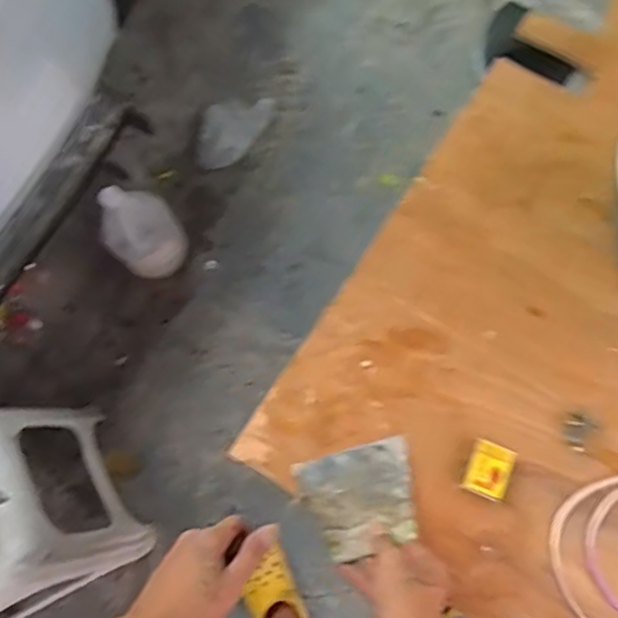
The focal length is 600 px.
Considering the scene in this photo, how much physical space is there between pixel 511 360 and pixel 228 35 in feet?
4.552

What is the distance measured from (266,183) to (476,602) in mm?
1158

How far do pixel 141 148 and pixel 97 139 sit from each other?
0.279 metres

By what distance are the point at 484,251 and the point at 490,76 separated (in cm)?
22.0

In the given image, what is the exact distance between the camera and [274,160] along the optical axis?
1.539 metres

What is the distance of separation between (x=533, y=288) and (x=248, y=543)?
38.2 cm

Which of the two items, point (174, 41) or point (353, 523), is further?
point (174, 41)

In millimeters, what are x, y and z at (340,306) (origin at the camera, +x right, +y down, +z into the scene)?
(33, -3, 641)

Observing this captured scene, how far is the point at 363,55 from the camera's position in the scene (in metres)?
1.602

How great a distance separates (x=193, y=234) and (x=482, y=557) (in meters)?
1.100

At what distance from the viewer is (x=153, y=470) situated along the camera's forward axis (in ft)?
4.440

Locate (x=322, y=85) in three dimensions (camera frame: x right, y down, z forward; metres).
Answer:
(0.036, -0.589, 1.586)

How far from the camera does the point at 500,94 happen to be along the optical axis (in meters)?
0.691

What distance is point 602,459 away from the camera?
583 mm

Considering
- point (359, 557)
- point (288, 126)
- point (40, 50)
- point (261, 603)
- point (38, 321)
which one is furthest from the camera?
point (288, 126)

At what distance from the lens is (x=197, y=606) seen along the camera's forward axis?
490 mm

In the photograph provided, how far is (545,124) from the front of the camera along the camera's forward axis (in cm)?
68.1

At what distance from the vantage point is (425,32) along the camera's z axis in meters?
1.628

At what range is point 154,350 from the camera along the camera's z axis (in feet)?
4.710

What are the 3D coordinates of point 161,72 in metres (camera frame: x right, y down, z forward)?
(-0.412, -0.657, 1.675)

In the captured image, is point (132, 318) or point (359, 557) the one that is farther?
point (132, 318)

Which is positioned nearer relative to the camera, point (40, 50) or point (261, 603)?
point (40, 50)

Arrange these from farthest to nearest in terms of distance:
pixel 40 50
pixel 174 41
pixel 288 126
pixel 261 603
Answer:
pixel 174 41 → pixel 288 126 → pixel 261 603 → pixel 40 50
